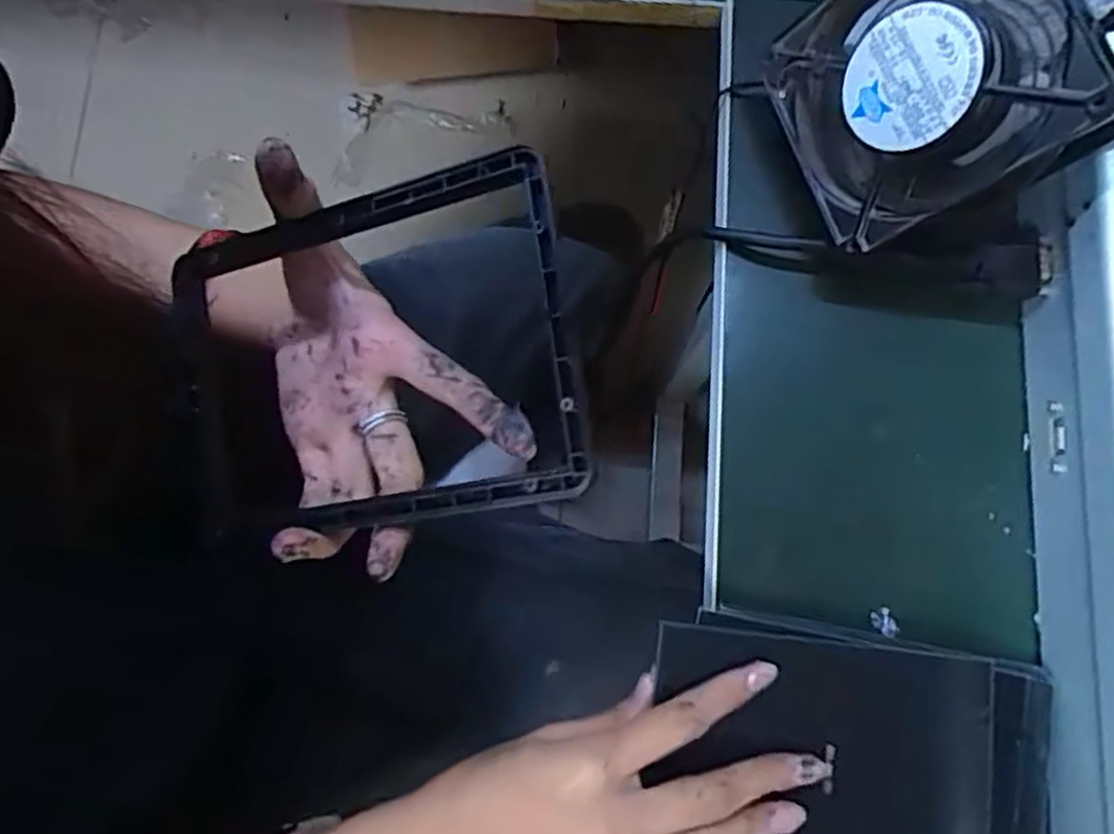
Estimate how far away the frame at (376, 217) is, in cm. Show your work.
Opposite edges: (185, 378), (562, 319)
True span ~ 13.8 cm
Span in pixels = sqrt((562 - 185)**2 + (378 - 319)**2) = 382 px
Focal length ~ 760 px
Depth = focal length * true span / span in pixels = 760 * 13.8 / 382 = 27.5 cm
